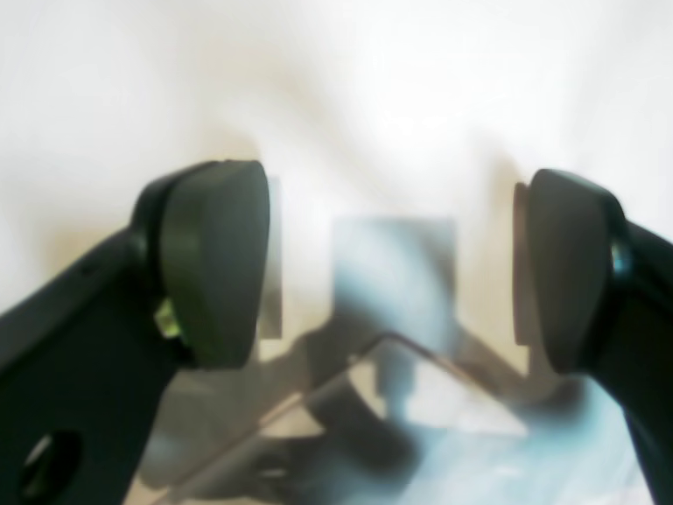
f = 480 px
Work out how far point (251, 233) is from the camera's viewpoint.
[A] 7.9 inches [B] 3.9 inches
[B]

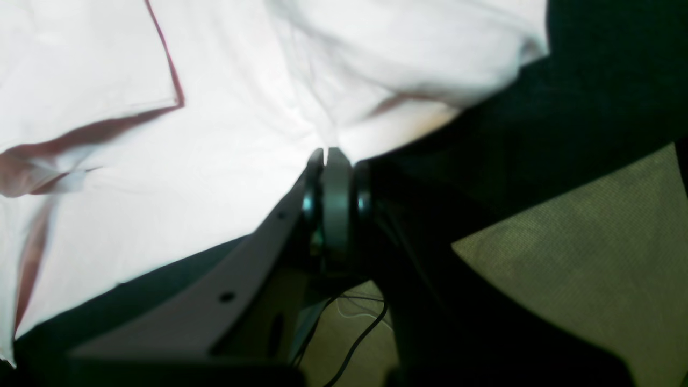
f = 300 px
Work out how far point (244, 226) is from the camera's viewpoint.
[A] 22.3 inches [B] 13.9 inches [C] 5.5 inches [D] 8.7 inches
[C]

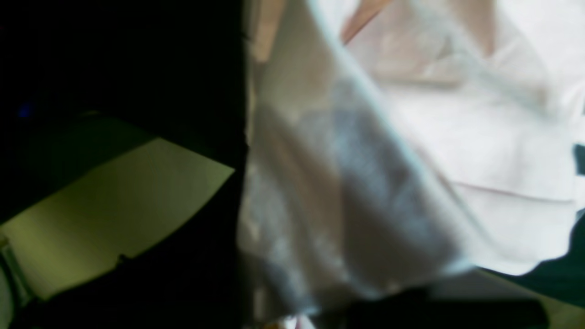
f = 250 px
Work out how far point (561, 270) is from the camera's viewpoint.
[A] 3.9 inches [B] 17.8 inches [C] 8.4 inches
[C]

